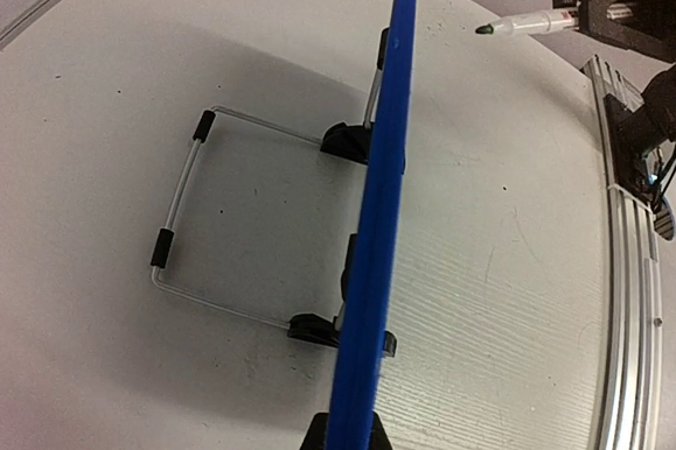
Q: is the marker @ (555, 20) more right than the gripper fingers
(A) No
(B) Yes
A: (B)
Q: Along the approach direction, how far is the marker @ (555, 20) past the fingertips?
(A) 13.4cm
(B) 19.1cm
(C) 9.3cm
(D) 6.5cm
A: (C)
